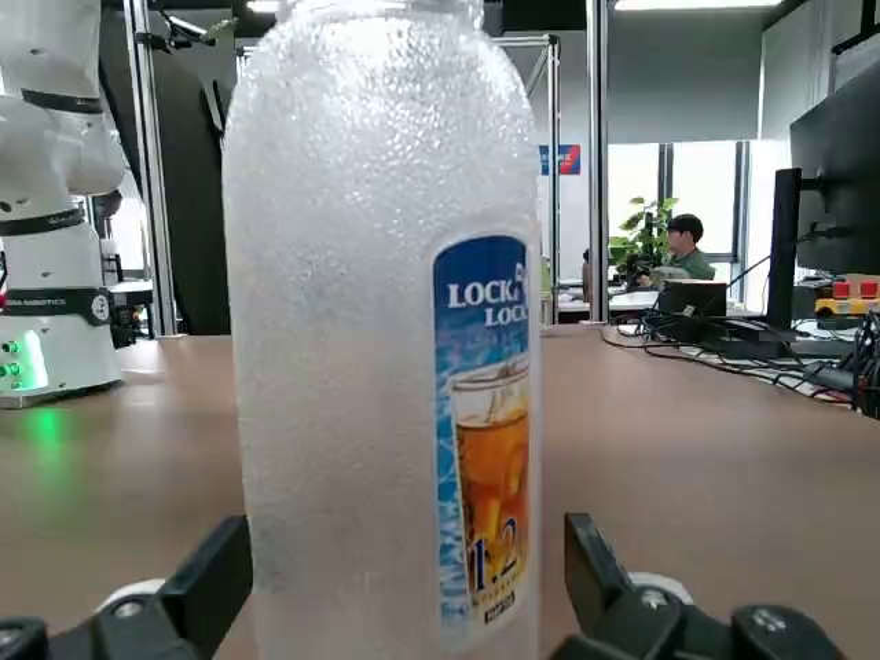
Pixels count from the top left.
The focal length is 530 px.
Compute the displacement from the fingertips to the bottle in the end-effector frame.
left 4 mm, then up 59 mm, then back 29 mm

